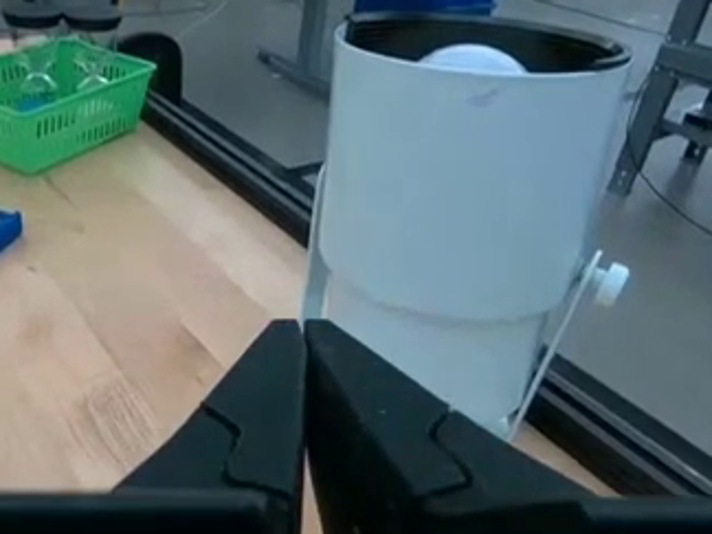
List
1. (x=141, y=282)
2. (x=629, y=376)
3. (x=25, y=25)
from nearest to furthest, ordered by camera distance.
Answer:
(x=141, y=282)
(x=25, y=25)
(x=629, y=376)

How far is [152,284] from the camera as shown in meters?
0.419

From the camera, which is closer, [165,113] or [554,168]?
[554,168]

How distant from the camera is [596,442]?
1.158 feet

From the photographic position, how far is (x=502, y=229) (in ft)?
0.834

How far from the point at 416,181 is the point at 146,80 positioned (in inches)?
15.39

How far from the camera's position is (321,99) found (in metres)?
2.904

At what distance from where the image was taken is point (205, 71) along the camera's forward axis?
9.892 ft

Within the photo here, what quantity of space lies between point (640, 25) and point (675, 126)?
163.5 cm

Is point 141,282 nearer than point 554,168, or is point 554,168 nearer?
point 554,168

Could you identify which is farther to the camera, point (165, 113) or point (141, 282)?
point (165, 113)

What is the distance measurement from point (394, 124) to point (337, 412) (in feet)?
0.573

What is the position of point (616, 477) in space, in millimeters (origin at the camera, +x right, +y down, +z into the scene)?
(113, 93, 347)

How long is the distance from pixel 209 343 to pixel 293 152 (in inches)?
83.73

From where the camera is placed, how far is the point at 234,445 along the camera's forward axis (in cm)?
6.7

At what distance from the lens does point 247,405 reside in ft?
0.247

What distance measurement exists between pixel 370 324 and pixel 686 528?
0.821ft

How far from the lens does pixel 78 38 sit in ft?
1.827

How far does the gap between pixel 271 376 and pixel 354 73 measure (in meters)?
0.186

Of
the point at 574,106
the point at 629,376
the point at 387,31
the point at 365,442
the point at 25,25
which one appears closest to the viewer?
the point at 365,442

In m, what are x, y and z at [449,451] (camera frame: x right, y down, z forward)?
(0.008, 0.017, 0.069)

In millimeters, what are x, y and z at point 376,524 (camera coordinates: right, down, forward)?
(2, 24, 70)

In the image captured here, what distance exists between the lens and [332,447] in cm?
8.4
